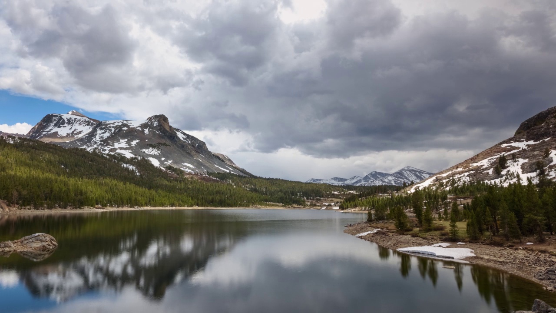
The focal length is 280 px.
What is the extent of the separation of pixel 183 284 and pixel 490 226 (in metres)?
54.9

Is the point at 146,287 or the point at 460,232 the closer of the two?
the point at 146,287

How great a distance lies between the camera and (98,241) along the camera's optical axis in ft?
177

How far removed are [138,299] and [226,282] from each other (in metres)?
9.52

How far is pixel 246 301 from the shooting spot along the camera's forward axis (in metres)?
26.8

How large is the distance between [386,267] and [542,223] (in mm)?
29525

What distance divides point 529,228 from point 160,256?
2568 inches

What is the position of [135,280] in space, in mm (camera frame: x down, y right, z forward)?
(14234, -16435, 32125)

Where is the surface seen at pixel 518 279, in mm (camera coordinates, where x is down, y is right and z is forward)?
(14533, 28474, 33031)

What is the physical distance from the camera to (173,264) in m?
39.8

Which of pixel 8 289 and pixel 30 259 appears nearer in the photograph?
pixel 8 289

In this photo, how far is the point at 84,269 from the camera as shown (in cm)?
3569

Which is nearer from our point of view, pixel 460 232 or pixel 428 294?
pixel 428 294

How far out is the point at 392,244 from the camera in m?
59.7

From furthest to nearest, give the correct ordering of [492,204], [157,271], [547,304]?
[492,204]
[157,271]
[547,304]

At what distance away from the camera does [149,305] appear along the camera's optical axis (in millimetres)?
24859

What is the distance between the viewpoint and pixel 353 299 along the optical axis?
2798 cm

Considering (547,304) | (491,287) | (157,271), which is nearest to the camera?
(547,304)

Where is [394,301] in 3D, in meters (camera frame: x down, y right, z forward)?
(14.24, 11.42, 27.42)

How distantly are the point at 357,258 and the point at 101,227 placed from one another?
216ft

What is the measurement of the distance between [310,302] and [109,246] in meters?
40.5

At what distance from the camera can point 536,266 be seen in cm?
3631

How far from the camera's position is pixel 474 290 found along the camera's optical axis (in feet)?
98.3
